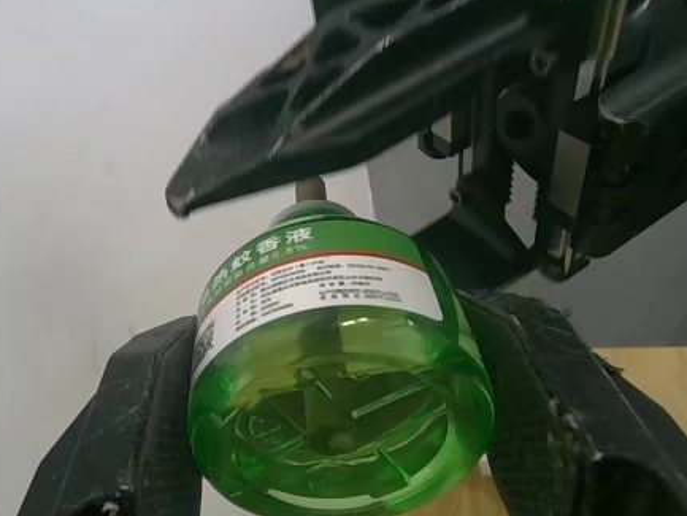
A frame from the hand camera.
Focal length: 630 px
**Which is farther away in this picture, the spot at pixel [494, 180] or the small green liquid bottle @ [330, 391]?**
the spot at pixel [494, 180]

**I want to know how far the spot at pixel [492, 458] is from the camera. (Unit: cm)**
approx. 8.9 centimetres

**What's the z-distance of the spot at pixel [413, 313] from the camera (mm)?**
approx. 79 millimetres

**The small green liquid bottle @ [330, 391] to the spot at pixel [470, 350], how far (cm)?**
approx. 1.8 centimetres

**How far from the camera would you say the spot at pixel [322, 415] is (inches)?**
approx. 3.2 inches

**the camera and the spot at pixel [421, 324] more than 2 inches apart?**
yes

